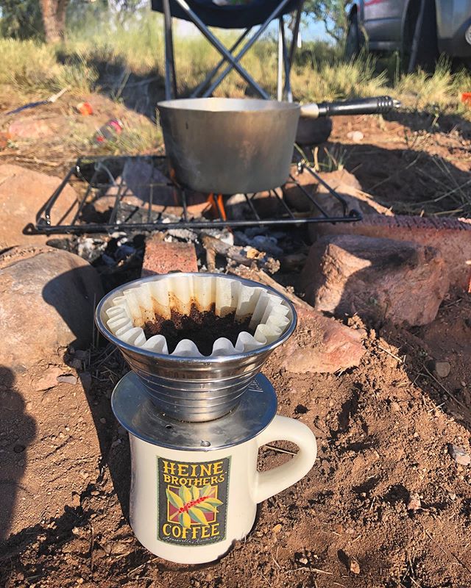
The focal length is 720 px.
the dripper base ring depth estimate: 44.3 cm
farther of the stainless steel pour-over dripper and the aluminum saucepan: The aluminum saucepan
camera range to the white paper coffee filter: 47.9 cm
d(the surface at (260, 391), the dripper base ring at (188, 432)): 7.2 cm
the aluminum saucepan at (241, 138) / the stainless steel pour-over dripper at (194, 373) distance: 44.0 cm
